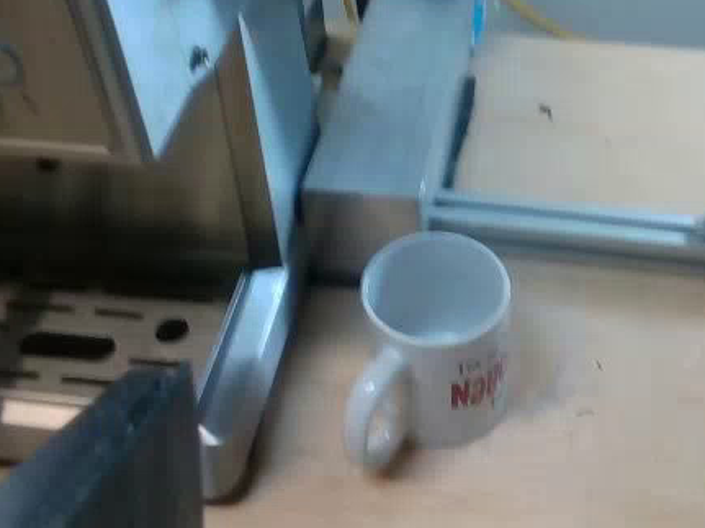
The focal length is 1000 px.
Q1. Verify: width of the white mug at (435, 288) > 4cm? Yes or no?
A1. yes

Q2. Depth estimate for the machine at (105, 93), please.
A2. The depth is 39.8cm.

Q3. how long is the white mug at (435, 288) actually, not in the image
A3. I make the white mug at (435, 288) about 12.3cm.

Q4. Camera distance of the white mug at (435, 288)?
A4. It's 58.9cm away.

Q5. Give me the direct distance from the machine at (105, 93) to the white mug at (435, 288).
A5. I'd say 25.1cm.

